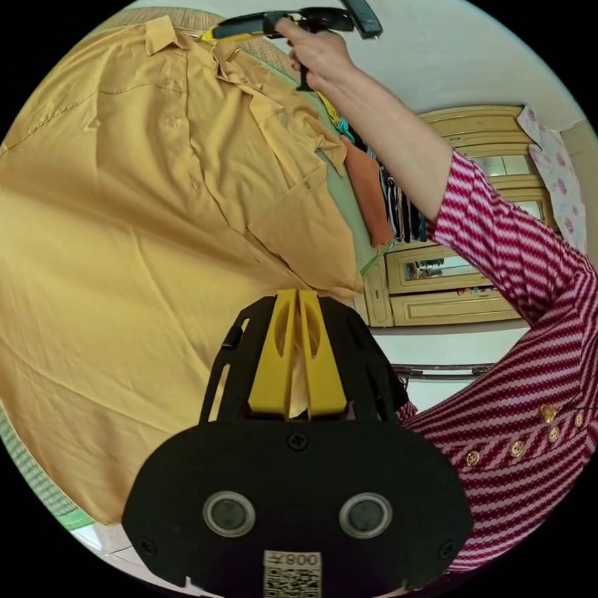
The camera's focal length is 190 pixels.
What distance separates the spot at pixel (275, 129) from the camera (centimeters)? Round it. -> 26 centimeters
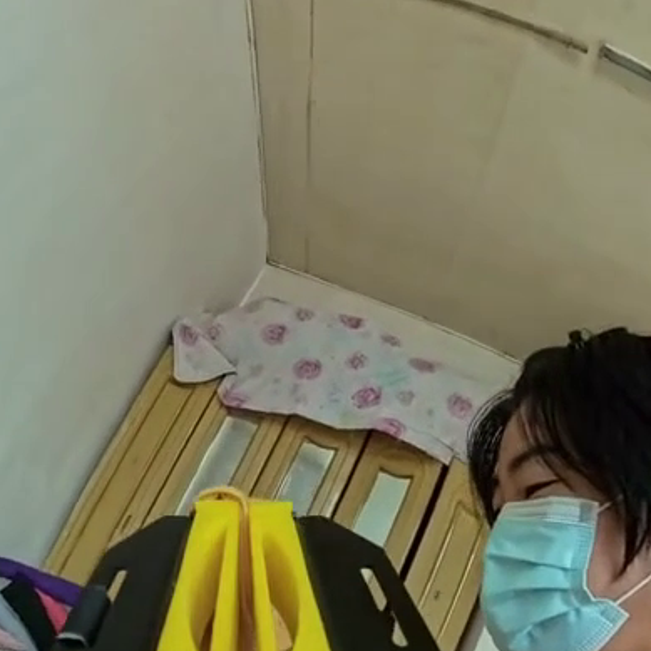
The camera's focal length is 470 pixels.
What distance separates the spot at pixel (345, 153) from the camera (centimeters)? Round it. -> 260 centimeters
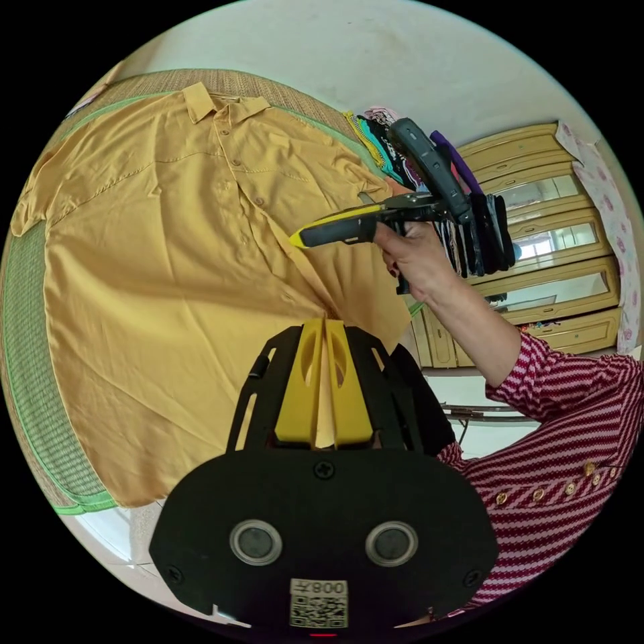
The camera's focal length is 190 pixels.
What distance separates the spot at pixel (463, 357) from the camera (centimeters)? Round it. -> 130 centimeters
